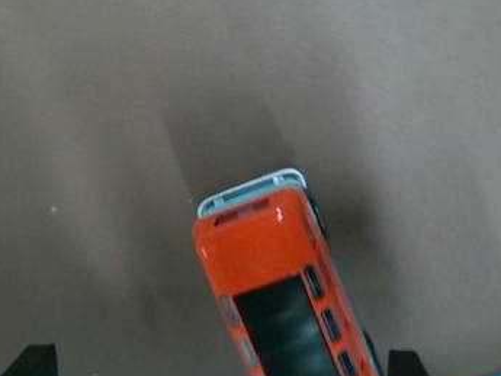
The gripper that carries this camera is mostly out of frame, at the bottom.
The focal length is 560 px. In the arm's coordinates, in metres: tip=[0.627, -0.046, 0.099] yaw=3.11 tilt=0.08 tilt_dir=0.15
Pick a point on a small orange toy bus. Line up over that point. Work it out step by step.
Small orange toy bus: at (259, 235)
Spot straight below the gripper: (244, 302)
Error right in the picture ≈ 0.006 m
Error up in the picture ≈ 0.025 m
Picture right, in the arm's axes = (cos(yaw), sin(yaw)) = (cos(3.11), sin(3.11)) = (-1.000, 0.032)
Picture up, in the arm's axes = (-sin(yaw), cos(yaw)) = (-0.032, -1.000)
Move = error right × picture right + error up × picture up = 0.006 × (-1.000, 0.032) + 0.025 × (-0.032, -1.000) = (-0.007, -0.025) m
New position = tip + move = (0.627, -0.046) + (-0.007, -0.025) = (0.620, -0.071) m
Distance to move = √((-0.007)² + (-0.025)²) = 0.026 m
Lined up to begin with (within 0.02 m)? 0.026 ≥ 0.02, so no
